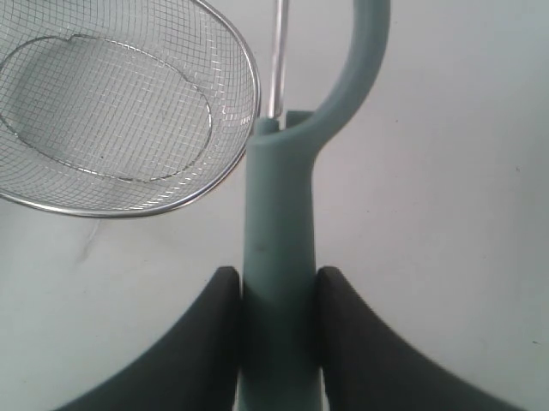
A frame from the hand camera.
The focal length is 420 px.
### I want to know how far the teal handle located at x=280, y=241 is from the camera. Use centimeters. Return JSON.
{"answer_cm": 10.3}

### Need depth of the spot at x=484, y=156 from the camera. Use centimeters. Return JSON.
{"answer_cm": 38.6}

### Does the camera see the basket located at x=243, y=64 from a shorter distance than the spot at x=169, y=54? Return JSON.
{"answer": true}

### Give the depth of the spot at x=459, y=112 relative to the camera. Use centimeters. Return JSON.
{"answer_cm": 39.7}

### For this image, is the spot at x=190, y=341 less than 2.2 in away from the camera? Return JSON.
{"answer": false}

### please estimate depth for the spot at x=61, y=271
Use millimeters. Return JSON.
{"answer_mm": 364}

